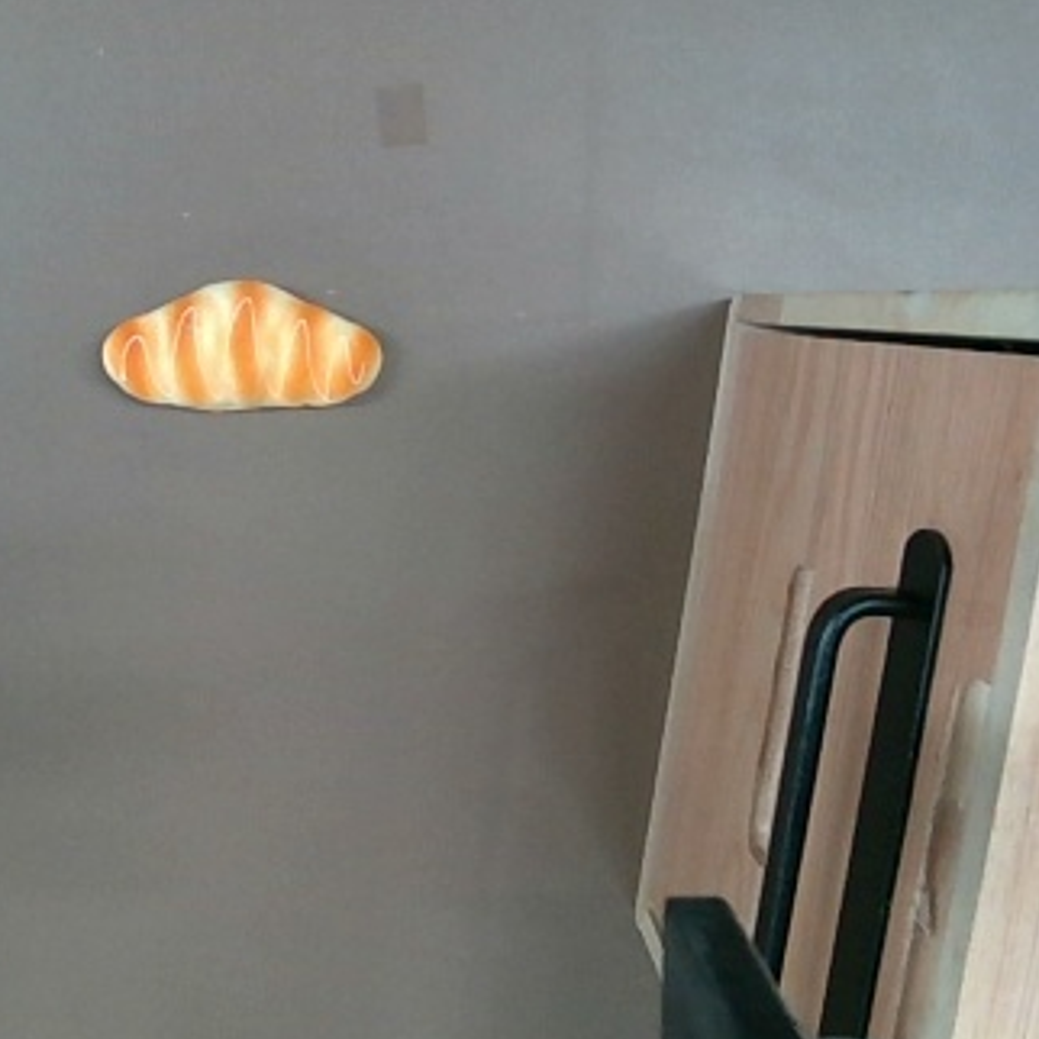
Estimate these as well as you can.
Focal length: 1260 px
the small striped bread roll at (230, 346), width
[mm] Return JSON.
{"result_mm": 61}

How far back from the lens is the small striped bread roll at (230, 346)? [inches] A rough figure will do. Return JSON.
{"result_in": 24}

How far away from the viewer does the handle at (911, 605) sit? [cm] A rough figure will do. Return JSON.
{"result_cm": 38}

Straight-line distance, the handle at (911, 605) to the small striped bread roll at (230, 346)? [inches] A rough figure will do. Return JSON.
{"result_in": 13}

